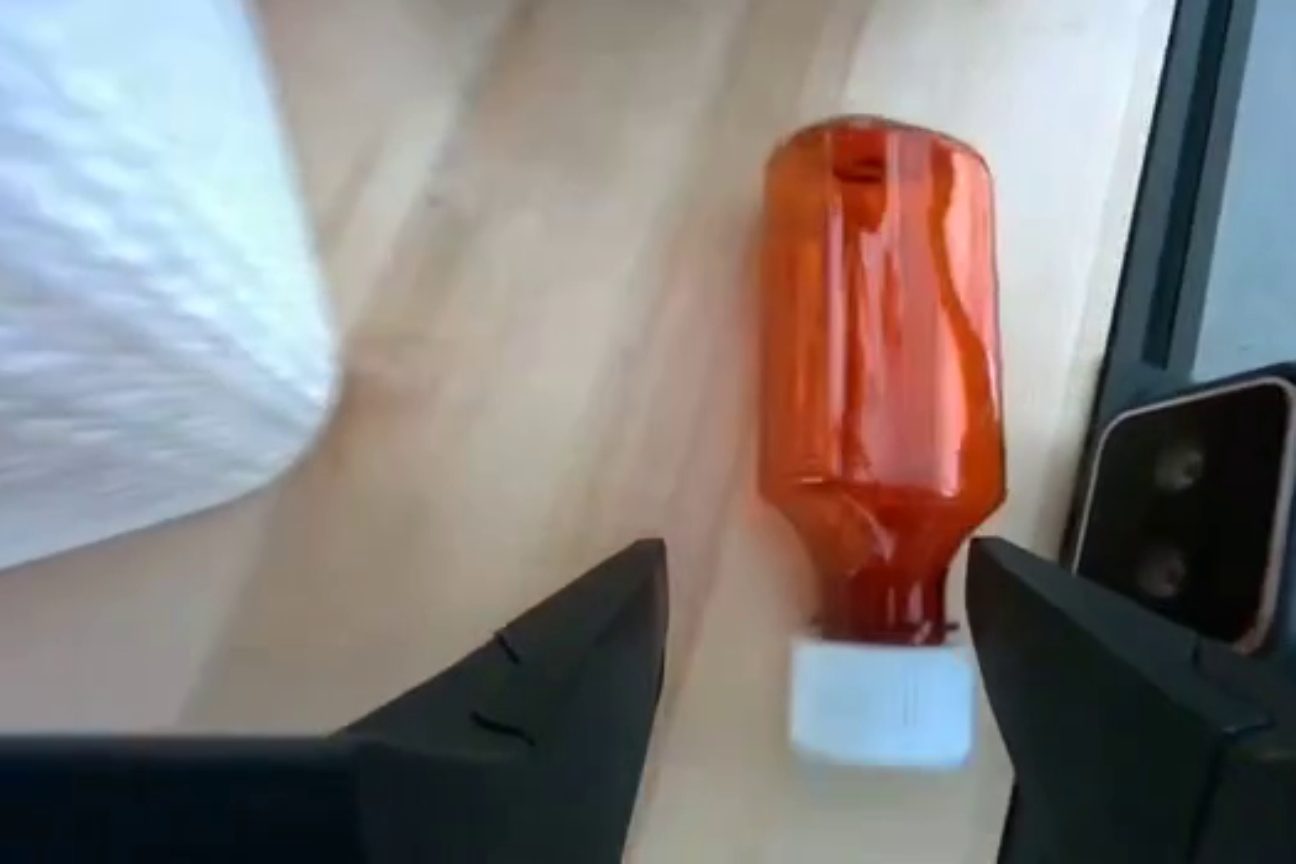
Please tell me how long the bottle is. 0.110 m.
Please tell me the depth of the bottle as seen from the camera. 0.133 m.
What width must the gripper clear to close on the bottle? 0.042 m.
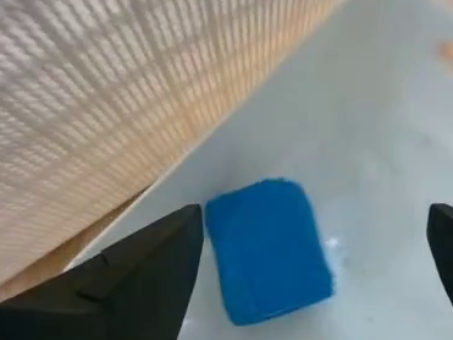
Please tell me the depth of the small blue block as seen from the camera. 0.165 m.
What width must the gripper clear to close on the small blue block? 0.045 m.
